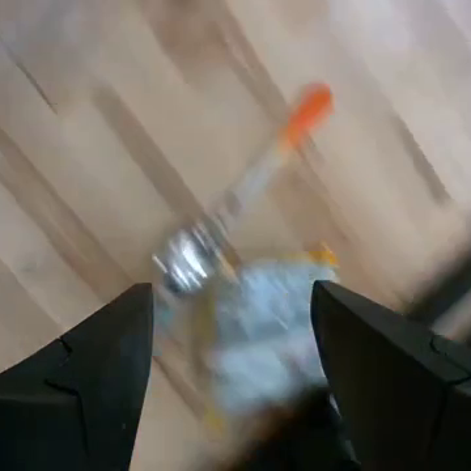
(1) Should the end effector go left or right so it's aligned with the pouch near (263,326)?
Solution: right
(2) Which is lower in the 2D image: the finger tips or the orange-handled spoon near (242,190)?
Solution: the finger tips
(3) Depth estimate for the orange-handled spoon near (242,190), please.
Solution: 32.0 centimetres
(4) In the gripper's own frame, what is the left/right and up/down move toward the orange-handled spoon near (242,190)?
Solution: 2.0 centimetres right, then 2.5 centimetres down
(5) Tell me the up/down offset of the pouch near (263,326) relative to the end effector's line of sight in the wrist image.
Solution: 12.5 centimetres down
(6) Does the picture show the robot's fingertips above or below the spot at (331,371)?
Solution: above
